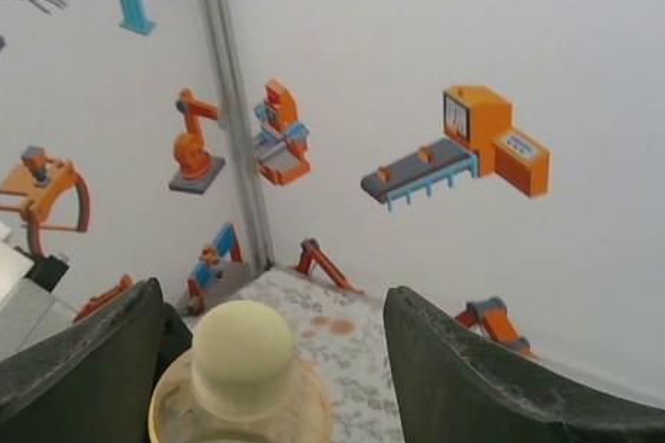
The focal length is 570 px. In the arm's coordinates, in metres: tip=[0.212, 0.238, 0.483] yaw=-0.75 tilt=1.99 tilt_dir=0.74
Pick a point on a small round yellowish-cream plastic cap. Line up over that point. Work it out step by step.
Small round yellowish-cream plastic cap: pixel (244, 340)
Spot straight below the gripper: (285, 366)
Error right in the image ≈ -0.011 m
Error up in the image ≈ 0.005 m
Image right, in the arm's axes = (cos(yaw), sin(yaw)) = (cos(-0.75), sin(-0.75)) = (0.732, -0.682)
Image up, in the arm's axes = (-sin(yaw), cos(yaw)) = (0.682, 0.732)
Move = error right · image right + error up · image up = -0.011 · (0.732, -0.682) + 0.005 · (0.682, 0.732) = (-0.005, 0.011) m
Goal = tip + move = (0.212, 0.238) + (-0.005, 0.011) = (0.207, 0.249) m
Length of the move = √((-0.005)² + 0.011²) = 0.012 m
Lined up to begin with (within 0.02 m)? 0.012 < 0.02, so yes
